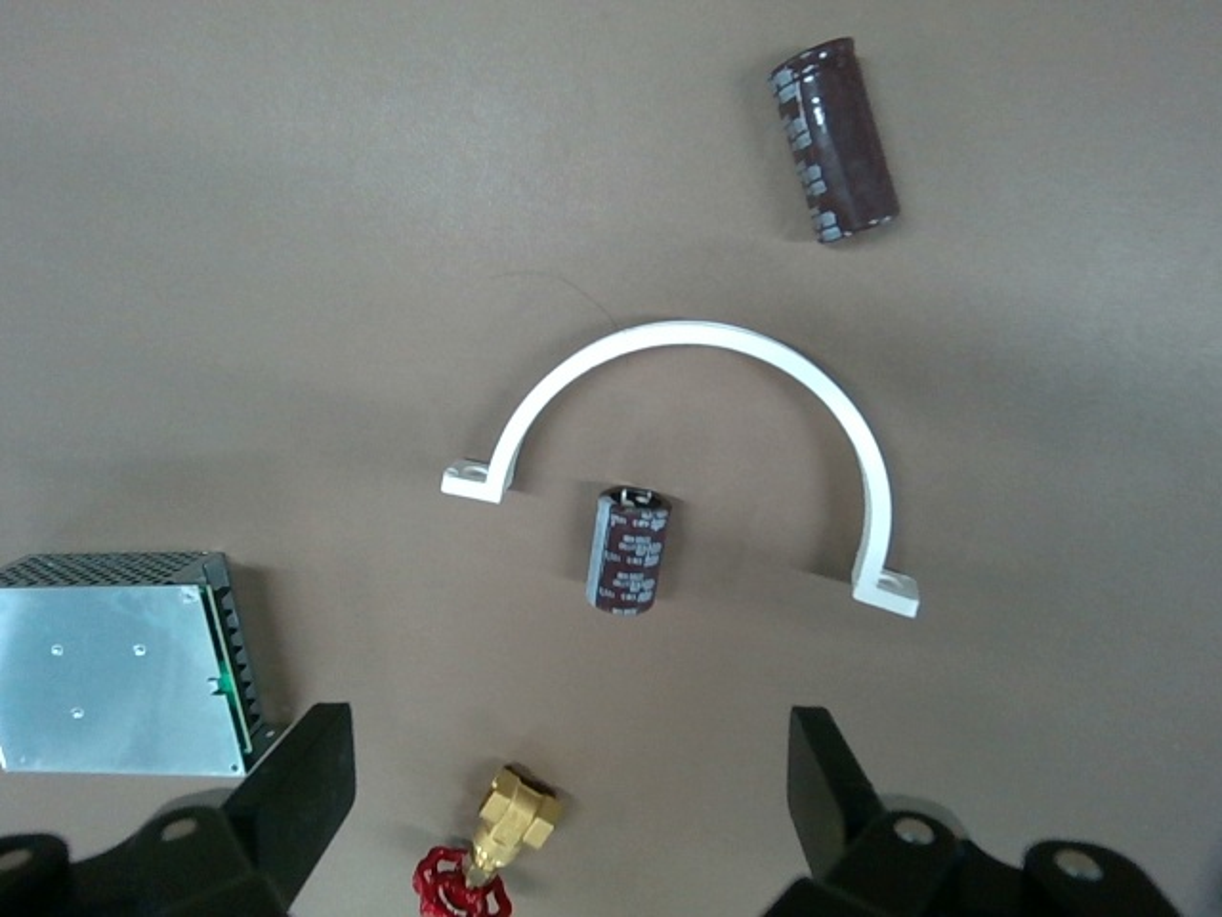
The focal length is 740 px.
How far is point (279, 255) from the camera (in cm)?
30.8
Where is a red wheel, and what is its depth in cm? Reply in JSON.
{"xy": [455, 889], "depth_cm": 35.8}
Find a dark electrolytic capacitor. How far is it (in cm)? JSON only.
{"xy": [632, 549], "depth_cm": 29.6}
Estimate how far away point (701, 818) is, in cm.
36.1
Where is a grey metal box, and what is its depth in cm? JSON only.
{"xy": [115, 660], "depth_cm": 33.1}
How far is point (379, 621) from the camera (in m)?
0.352
